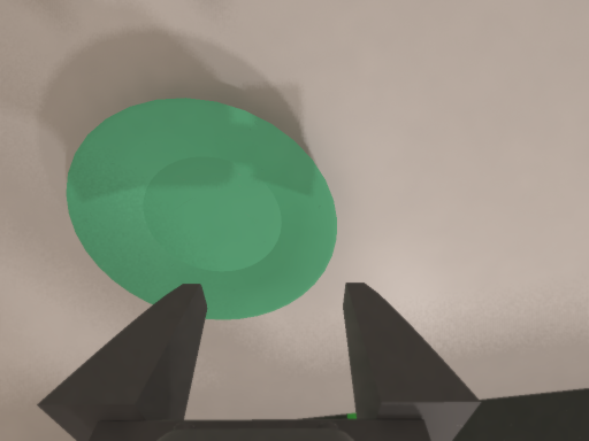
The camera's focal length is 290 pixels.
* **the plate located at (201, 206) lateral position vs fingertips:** Left: 53 mm.
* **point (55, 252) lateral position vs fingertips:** Left: 173 mm.
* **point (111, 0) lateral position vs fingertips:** Left: 78 mm.
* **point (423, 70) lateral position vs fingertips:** Right: 79 mm.
